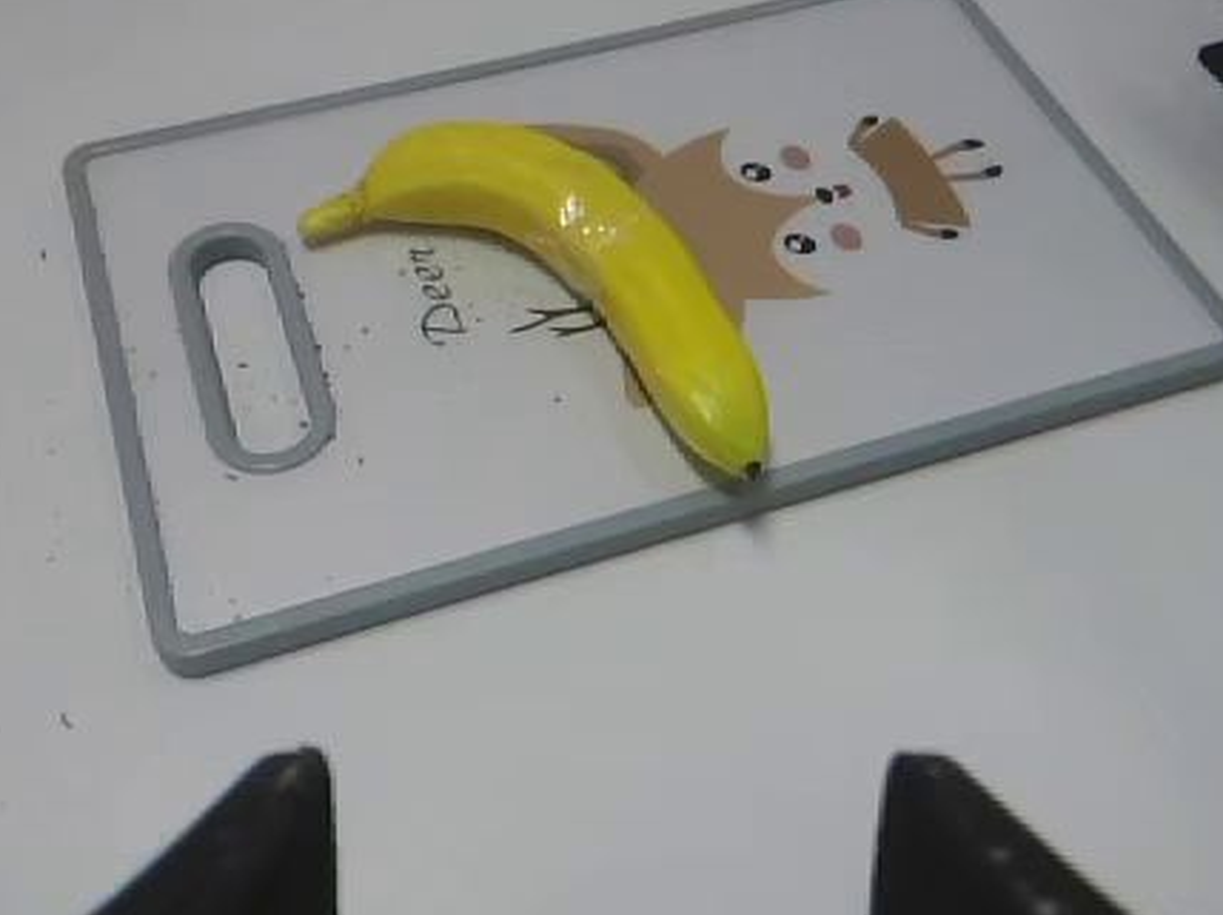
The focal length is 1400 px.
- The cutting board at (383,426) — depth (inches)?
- Approx. 17.0 inches.
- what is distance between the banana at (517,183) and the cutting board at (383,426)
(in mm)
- Approx. 92 millimetres.
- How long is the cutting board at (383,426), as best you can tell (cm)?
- Approx. 35.3 centimetres.
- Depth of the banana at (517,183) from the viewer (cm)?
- Approx. 45.5 centimetres.
